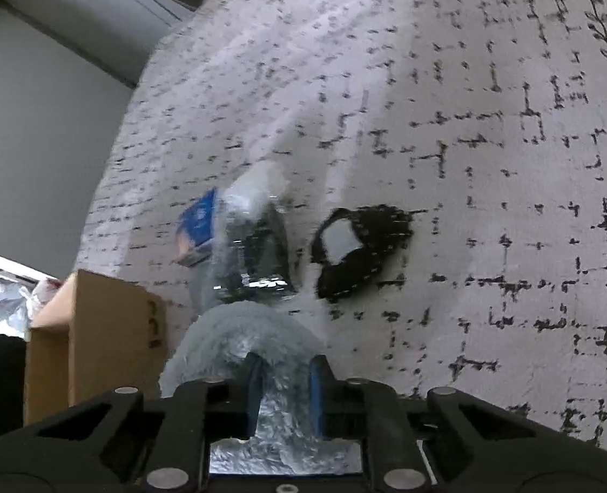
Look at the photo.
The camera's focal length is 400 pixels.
* **point column 497, row 356 or point column 18, row 231 in front:** Point column 497, row 356.
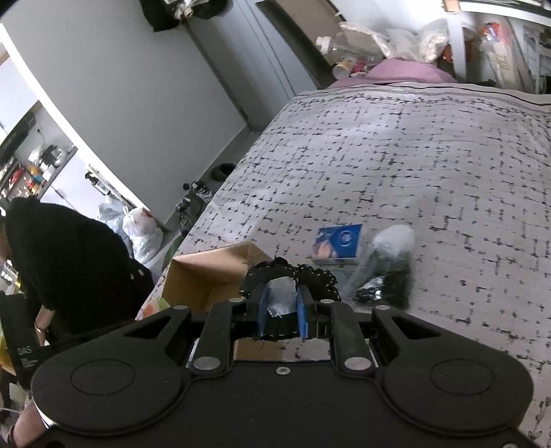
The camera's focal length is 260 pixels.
* **point column 389, row 389 or point column 127, row 116 in front:** Point column 389, row 389.
